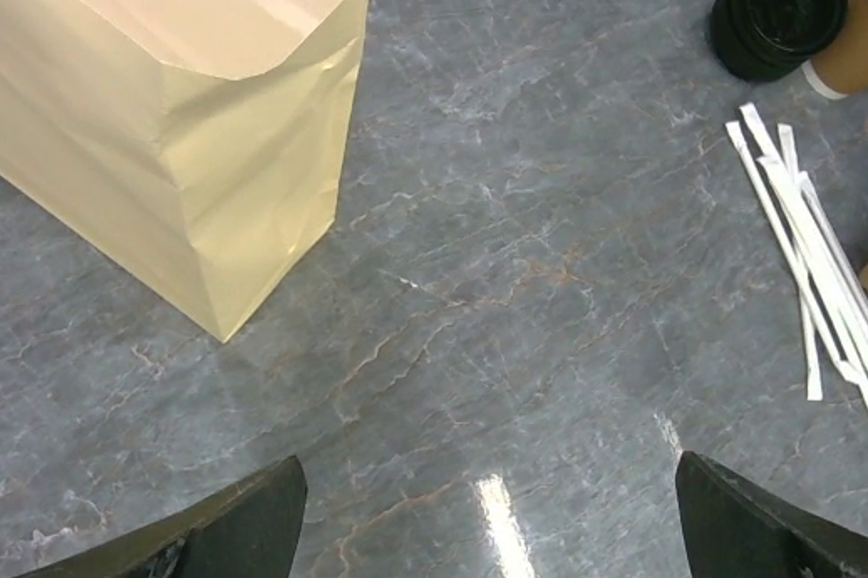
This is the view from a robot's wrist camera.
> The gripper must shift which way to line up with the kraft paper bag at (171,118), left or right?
Left.
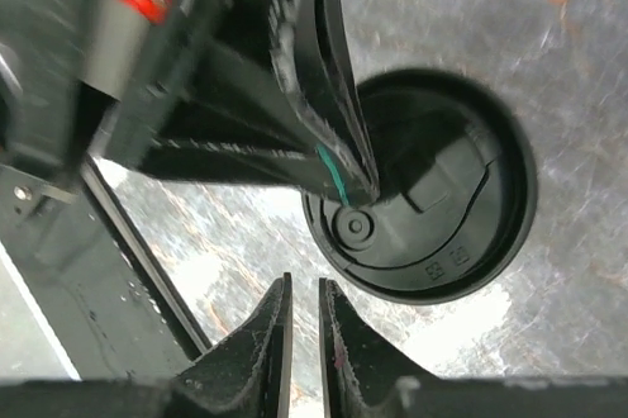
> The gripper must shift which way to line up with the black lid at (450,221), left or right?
Right.
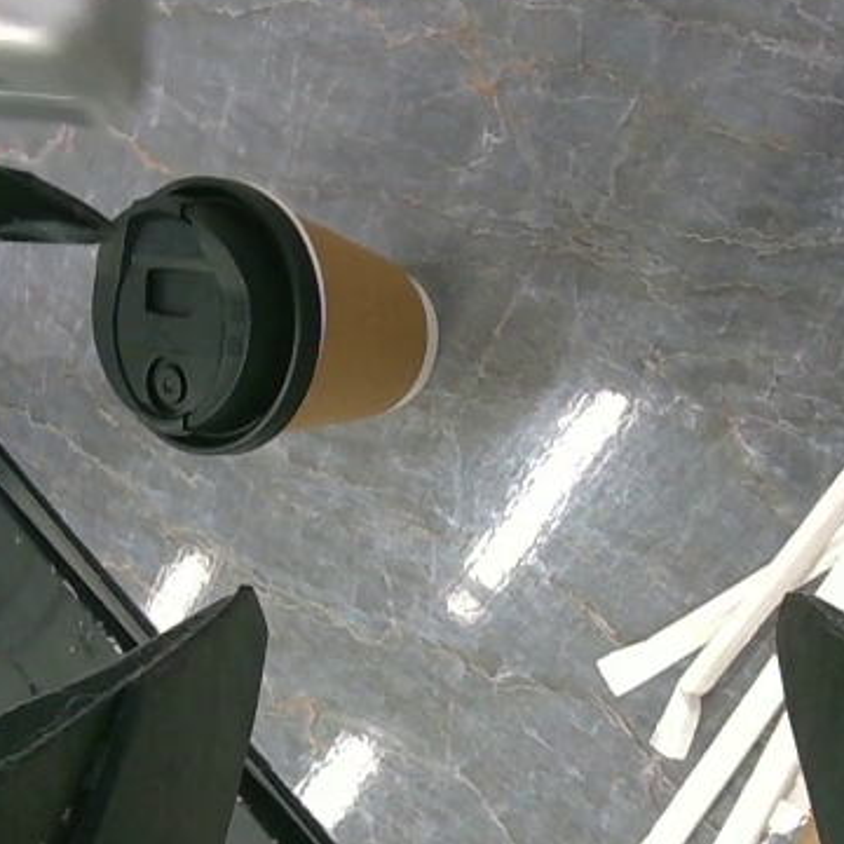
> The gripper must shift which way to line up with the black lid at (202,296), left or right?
Left.
